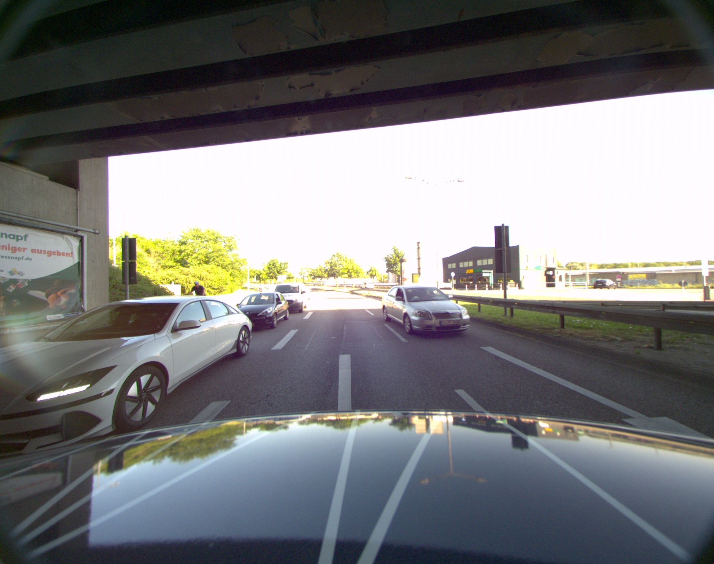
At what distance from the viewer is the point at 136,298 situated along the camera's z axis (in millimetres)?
11936

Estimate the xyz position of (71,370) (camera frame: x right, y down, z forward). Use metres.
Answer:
(-3.06, 0.91, 2.67)

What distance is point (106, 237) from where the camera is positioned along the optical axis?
333 inches

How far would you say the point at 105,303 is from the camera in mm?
8350

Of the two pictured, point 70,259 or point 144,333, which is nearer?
point 144,333

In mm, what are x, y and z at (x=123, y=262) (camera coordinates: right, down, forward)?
(-8918, -858, 9516)

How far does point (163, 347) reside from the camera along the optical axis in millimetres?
3453

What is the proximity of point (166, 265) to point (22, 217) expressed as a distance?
55.8m

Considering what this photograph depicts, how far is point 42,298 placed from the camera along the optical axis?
6603 millimetres

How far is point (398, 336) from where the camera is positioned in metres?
7.80

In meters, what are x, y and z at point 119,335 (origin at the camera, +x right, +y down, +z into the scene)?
(-4.25, 0.90, 4.47)

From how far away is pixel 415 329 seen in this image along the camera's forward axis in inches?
293

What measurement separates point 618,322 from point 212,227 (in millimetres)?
69192

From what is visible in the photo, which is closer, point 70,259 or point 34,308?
point 34,308

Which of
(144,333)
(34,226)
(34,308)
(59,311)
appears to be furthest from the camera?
(59,311)

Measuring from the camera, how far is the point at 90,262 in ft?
26.0

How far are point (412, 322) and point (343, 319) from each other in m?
5.36

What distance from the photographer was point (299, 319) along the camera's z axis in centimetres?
1282

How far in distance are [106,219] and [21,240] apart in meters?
2.48

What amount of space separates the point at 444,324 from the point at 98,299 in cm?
1101

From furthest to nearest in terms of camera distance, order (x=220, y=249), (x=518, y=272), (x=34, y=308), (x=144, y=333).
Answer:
(x=220, y=249)
(x=518, y=272)
(x=34, y=308)
(x=144, y=333)

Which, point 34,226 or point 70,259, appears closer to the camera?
point 34,226

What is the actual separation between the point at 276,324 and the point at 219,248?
4925 centimetres
